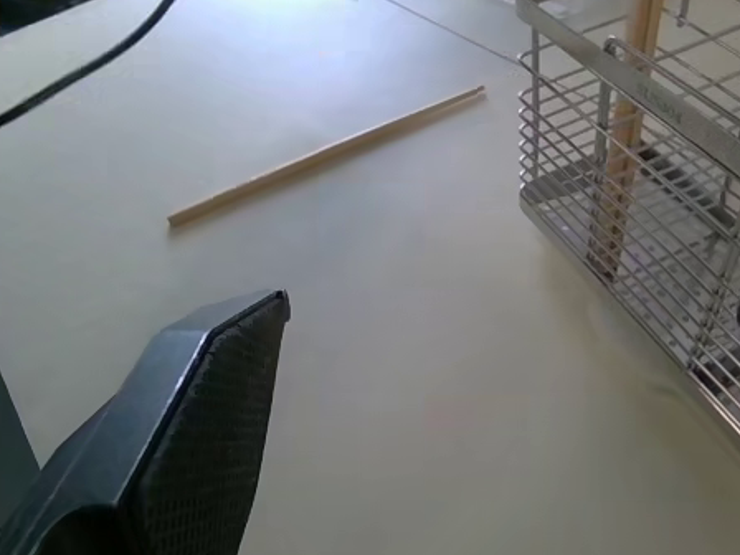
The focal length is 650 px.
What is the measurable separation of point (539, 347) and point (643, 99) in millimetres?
132

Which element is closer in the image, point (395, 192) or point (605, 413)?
point (605, 413)

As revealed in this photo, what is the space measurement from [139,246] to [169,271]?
0.03 meters

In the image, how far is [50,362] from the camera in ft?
1.18

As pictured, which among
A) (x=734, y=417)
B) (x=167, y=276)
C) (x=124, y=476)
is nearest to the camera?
(x=124, y=476)

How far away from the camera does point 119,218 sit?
0.43m

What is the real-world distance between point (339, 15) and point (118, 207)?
0.27 metres

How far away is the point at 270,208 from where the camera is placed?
41.1 cm

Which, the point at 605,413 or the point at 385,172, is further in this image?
the point at 385,172

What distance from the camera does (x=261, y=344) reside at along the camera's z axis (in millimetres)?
88

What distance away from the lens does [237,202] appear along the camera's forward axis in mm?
421

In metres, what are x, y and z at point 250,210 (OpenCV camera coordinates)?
(-0.074, -0.042, 0.412)

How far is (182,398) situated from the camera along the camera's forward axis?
0.07 metres

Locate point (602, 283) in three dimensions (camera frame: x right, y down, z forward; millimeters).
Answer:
(116, 3, 318)

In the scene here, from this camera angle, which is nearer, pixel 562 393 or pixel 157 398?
pixel 157 398

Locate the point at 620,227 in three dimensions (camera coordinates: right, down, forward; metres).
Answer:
(0.122, -0.024, 0.308)

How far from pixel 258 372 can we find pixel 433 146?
36.1 centimetres

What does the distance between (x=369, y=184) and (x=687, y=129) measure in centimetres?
23.7

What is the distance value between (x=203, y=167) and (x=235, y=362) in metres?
0.39

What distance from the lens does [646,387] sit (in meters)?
0.28

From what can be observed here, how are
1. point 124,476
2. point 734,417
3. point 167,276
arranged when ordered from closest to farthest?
point 124,476 → point 734,417 → point 167,276

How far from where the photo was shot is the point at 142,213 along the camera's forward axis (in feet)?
1.41

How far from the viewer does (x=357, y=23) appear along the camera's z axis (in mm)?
561
